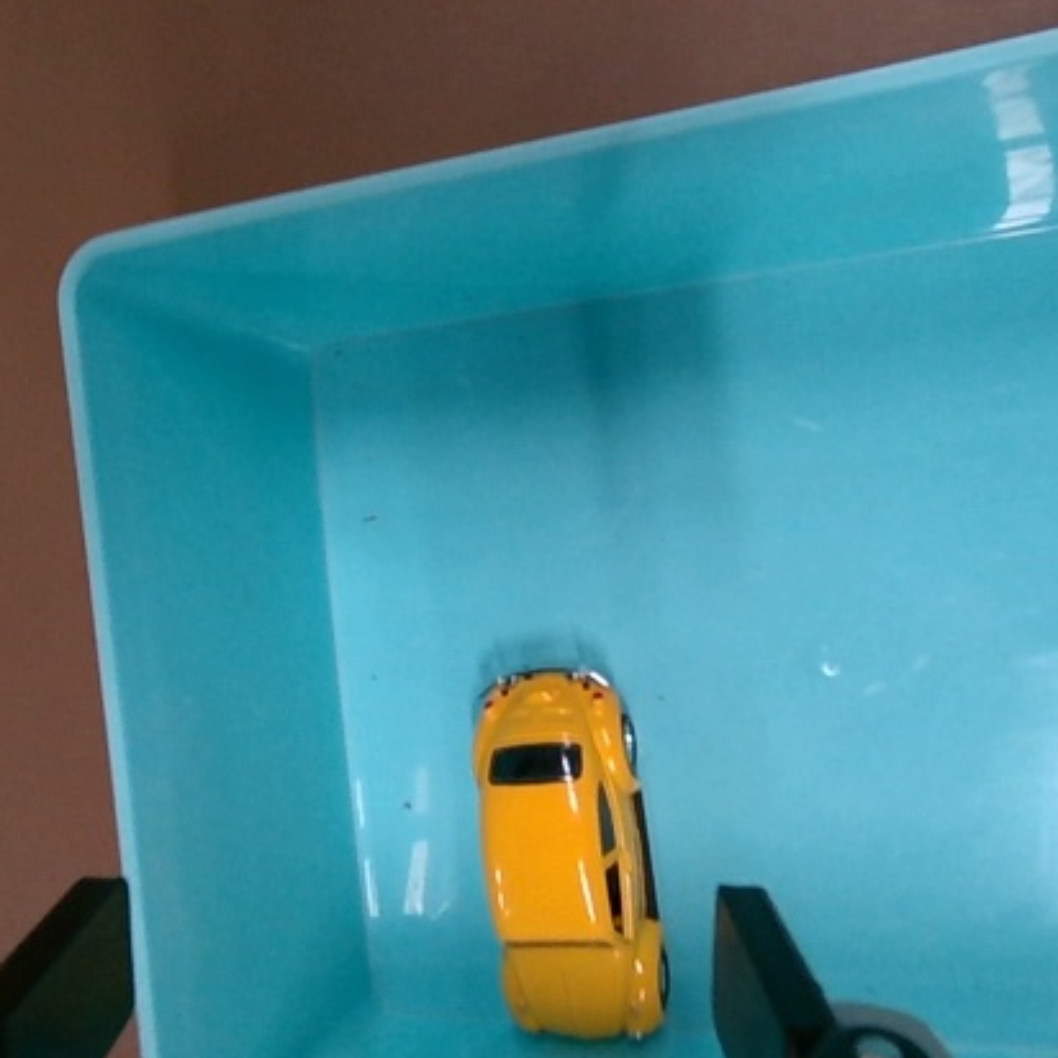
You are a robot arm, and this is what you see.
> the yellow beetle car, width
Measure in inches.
1.9 inches.
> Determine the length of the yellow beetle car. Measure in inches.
4.1 inches.
